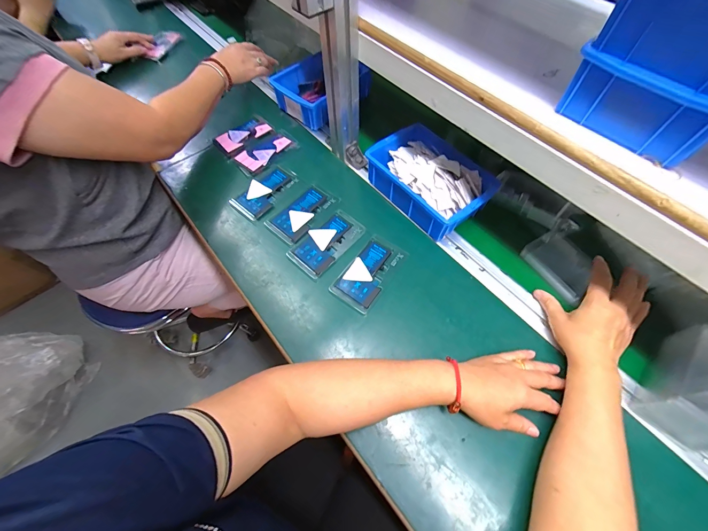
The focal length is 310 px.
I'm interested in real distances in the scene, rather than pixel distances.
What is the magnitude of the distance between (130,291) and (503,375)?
0.706 meters

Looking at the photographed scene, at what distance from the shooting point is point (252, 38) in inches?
31.35

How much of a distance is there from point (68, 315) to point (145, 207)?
959 mm

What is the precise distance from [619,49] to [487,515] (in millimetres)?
478

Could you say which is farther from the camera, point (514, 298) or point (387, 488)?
point (514, 298)

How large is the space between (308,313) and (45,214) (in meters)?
0.448

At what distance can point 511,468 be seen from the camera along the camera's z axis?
367 millimetres

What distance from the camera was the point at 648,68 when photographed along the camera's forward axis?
0.254m

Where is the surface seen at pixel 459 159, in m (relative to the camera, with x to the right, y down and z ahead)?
(0.185, -0.184, 0.536)

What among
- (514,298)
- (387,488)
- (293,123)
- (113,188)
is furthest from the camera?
(293,123)

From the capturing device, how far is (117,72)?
77.2 centimetres

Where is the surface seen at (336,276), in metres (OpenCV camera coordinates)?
(-0.028, 0.017, 0.488)

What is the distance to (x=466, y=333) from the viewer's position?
446mm

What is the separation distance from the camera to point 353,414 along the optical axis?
13.89 inches

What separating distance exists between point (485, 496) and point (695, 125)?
0.417 m

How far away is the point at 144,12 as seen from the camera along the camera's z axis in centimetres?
92.8

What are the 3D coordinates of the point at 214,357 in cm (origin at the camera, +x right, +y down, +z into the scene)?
(-50.6, 33.4, 111.6)

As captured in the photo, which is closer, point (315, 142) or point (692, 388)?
point (692, 388)

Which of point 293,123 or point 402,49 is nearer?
point 402,49

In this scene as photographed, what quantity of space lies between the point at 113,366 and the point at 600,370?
1435 millimetres

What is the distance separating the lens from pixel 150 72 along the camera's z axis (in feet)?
2.637

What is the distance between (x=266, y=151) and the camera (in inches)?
23.97

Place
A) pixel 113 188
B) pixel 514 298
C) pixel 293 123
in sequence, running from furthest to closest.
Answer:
pixel 293 123
pixel 113 188
pixel 514 298
